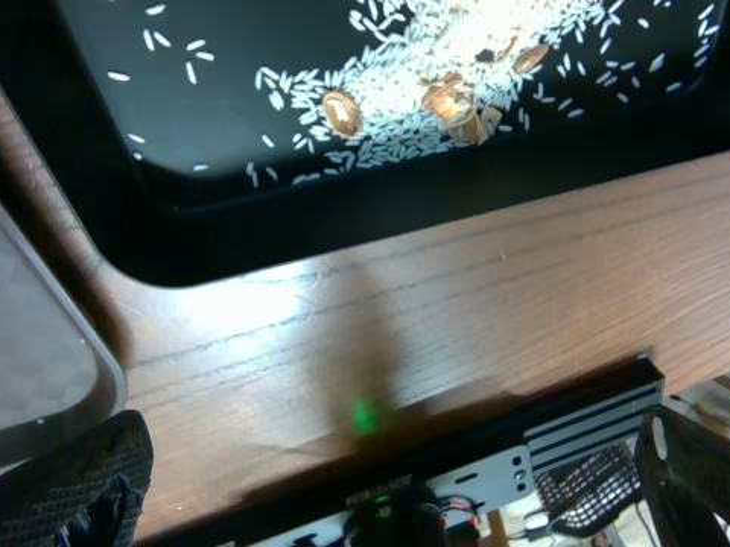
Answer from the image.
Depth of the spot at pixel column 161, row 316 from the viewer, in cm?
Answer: About 23.4 centimetres
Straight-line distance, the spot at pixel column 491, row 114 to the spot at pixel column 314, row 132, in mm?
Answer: About 75 millimetres
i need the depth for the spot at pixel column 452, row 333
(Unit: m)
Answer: About 0.282 metres
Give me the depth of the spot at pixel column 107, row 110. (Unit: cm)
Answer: About 17.7 centimetres
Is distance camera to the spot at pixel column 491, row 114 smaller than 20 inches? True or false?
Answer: True
